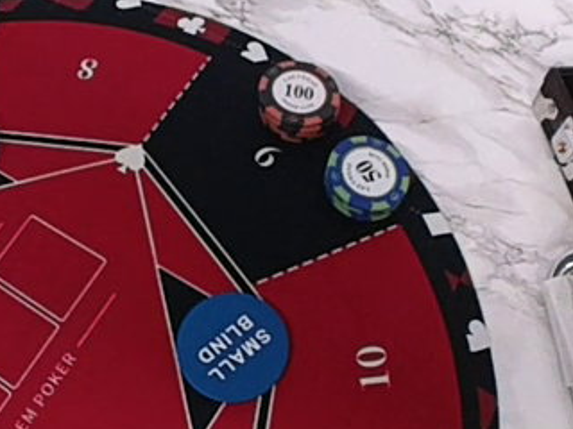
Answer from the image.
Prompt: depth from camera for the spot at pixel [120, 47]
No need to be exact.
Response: 0.33 metres.

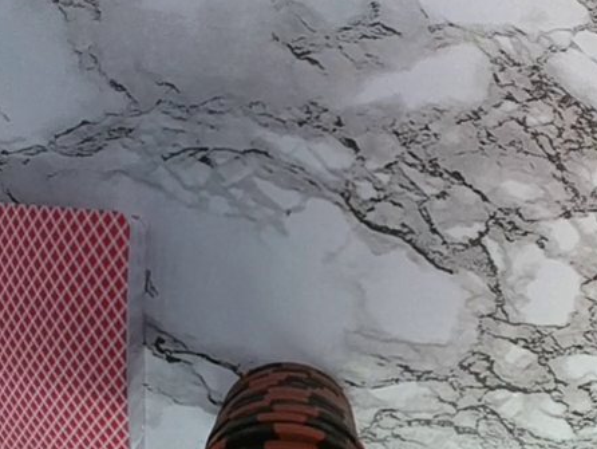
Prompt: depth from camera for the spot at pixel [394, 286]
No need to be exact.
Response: 0.13 metres.

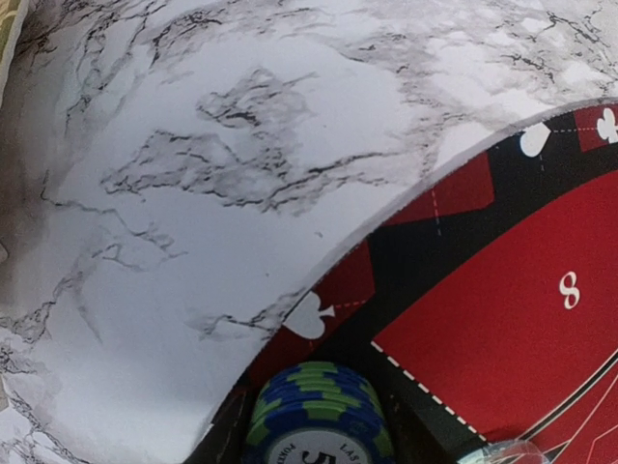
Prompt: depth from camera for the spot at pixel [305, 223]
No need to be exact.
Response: 0.09 metres.

